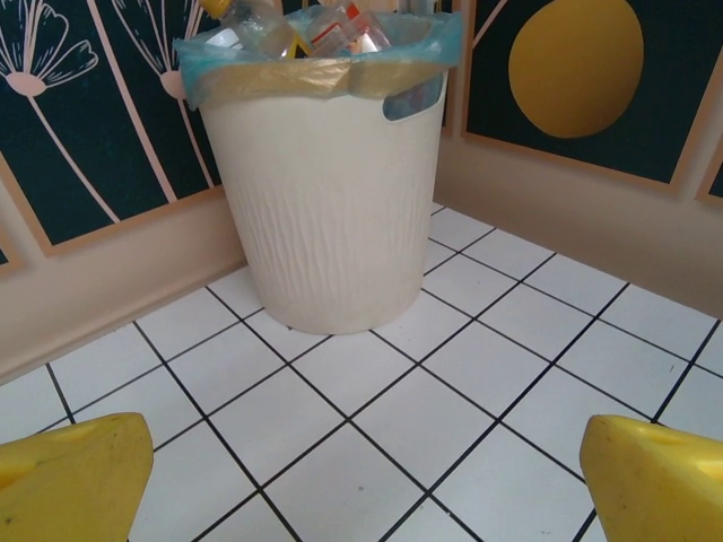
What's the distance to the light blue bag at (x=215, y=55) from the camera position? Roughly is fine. In camera coordinates, the light blue bag at (x=215, y=55) has a depth of 35 cm.
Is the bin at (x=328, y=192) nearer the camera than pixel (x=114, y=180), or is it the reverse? Measured from the camera, the closer of the bin at (x=328, y=192) and pixel (x=114, y=180) is the bin at (x=328, y=192).
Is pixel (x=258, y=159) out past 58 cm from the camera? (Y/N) N.
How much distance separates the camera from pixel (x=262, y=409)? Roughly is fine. In this image, the depth of pixel (x=262, y=409) is roughly 44 cm.
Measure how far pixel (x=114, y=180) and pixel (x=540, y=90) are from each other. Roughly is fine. In the real scene, pixel (x=114, y=180) and pixel (x=540, y=90) are separated by 57 cm, point to point.
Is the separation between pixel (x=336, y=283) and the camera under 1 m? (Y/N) Y.
